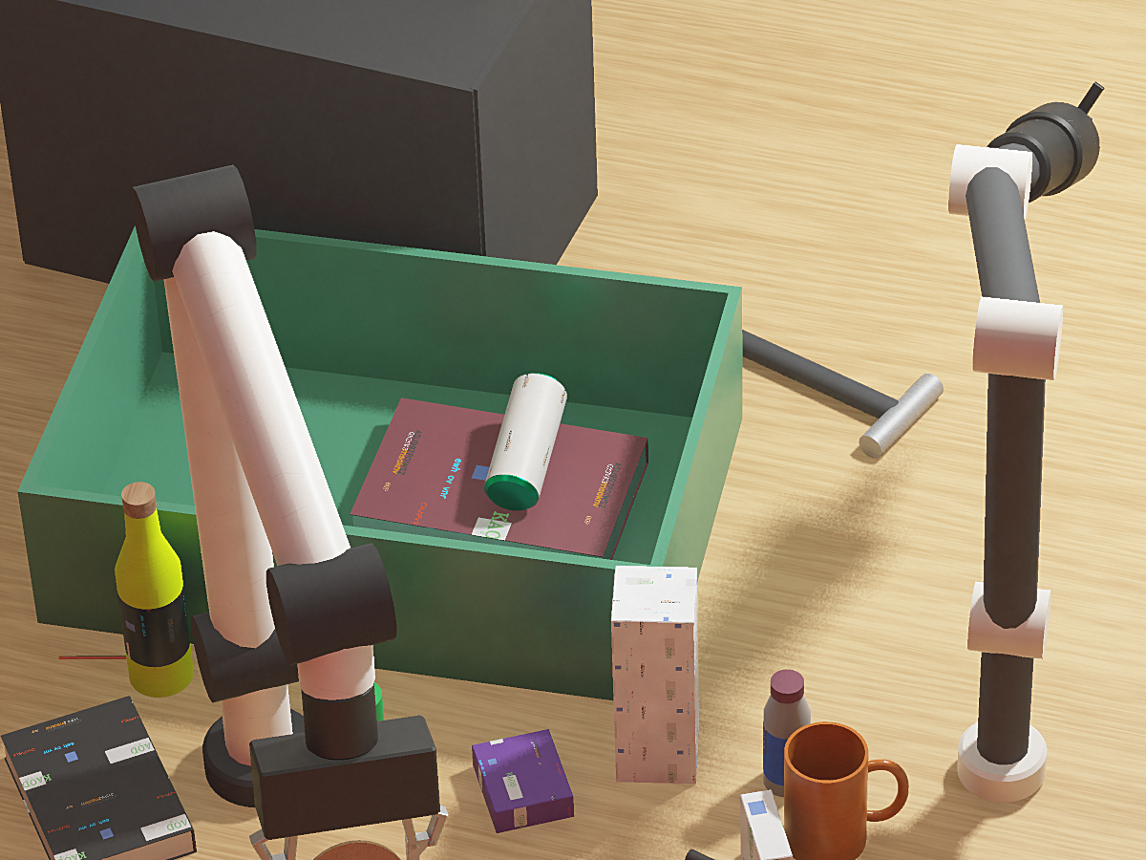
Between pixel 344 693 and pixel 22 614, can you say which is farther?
pixel 22 614

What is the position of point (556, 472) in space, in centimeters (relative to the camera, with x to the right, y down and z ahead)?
(-1.6, 4.1, 430.2)

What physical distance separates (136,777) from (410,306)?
605 mm

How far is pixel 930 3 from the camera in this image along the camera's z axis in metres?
4.89

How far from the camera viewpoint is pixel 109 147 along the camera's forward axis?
4.45 meters

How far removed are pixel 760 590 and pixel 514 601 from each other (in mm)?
281

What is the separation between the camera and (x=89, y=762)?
159.31 inches

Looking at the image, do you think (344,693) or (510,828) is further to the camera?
(510,828)

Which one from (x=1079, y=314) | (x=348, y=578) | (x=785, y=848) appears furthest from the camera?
(x=1079, y=314)

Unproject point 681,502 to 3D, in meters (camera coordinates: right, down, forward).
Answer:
(0.098, 0.065, 4.075)

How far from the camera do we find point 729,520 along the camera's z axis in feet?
14.10

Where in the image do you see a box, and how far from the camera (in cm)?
(655, 674), 395.3 cm

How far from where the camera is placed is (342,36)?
4.29 metres

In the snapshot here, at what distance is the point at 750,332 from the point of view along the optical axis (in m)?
4.50

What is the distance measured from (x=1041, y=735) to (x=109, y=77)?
3.700 ft

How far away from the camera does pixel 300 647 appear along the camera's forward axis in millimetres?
3524

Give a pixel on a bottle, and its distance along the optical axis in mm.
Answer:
[152, 600], 4061 mm

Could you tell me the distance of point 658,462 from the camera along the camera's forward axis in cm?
435.8

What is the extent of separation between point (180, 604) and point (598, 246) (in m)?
0.73
